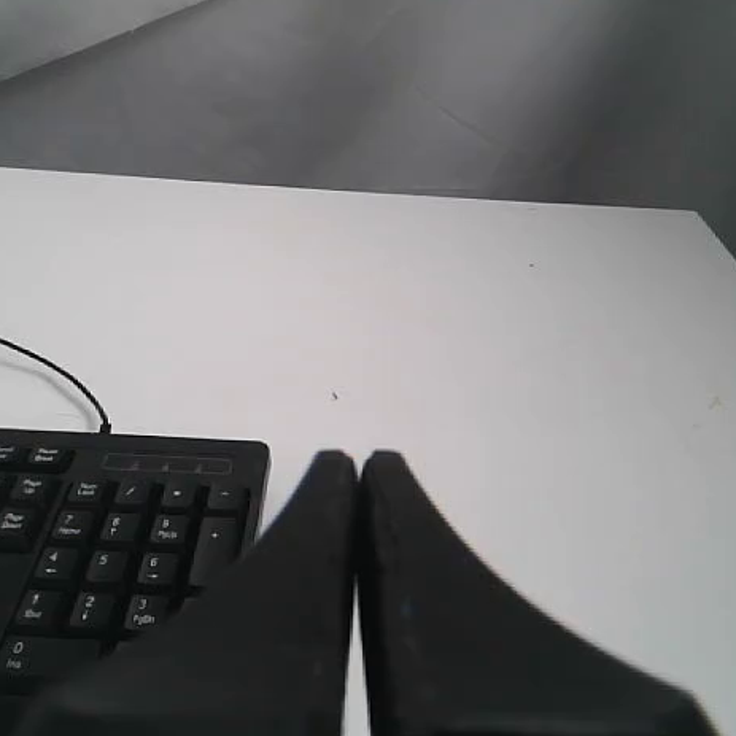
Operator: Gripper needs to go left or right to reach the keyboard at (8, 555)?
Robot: left
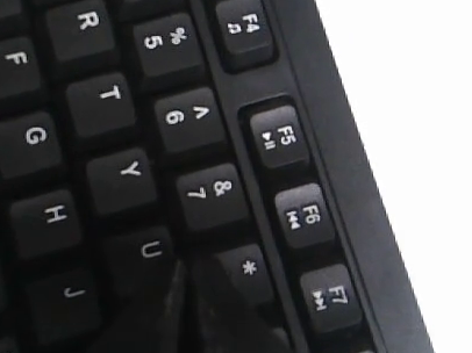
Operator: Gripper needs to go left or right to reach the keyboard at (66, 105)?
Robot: left
